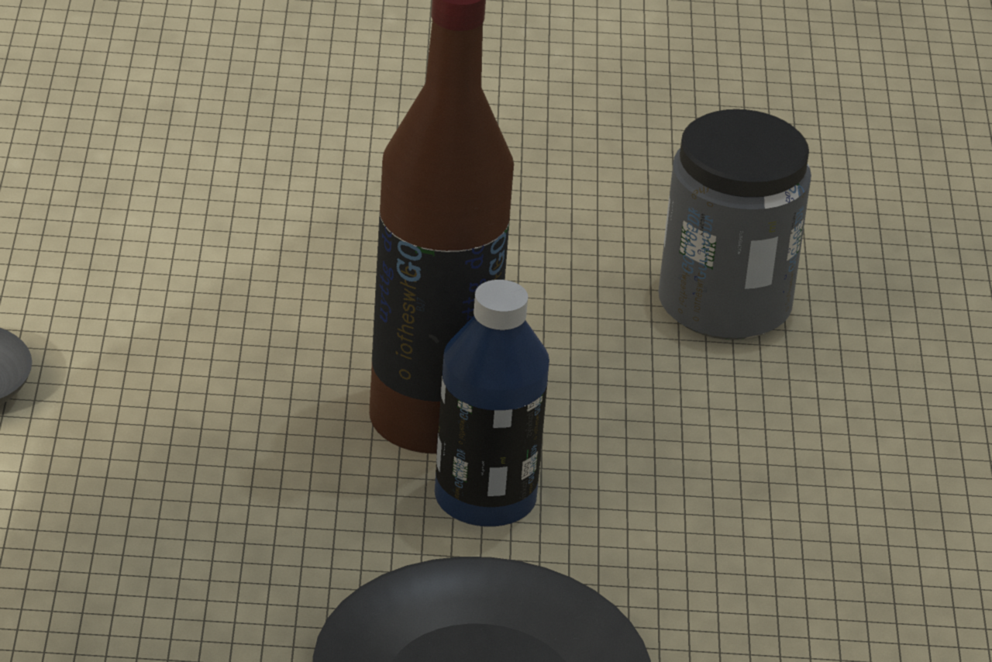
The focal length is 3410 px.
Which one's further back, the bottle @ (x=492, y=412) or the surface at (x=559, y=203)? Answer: surface at (x=559, y=203)
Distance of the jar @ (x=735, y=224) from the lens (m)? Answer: 2.10
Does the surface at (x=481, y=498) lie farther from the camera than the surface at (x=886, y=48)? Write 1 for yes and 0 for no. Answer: 0
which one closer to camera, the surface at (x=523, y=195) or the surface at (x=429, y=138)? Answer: surface at (x=429, y=138)
